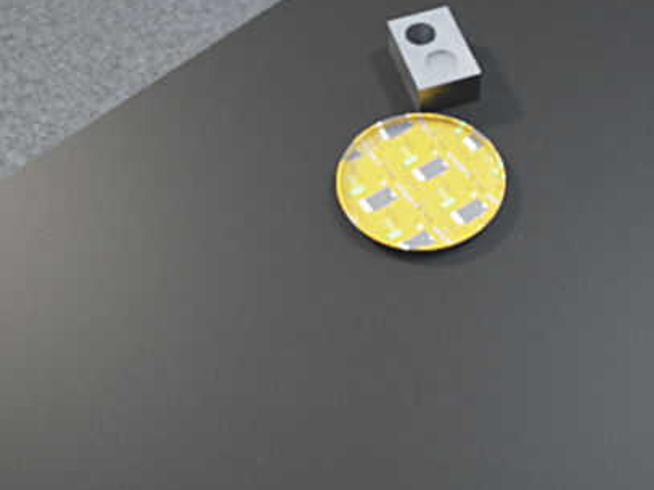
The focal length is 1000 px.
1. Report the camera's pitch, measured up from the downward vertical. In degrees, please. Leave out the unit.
33
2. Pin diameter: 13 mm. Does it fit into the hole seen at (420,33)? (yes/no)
yes
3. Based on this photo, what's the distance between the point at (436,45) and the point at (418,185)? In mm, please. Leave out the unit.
126
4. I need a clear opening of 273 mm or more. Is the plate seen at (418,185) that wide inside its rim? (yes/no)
no
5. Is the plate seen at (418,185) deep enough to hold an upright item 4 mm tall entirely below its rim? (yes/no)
yes
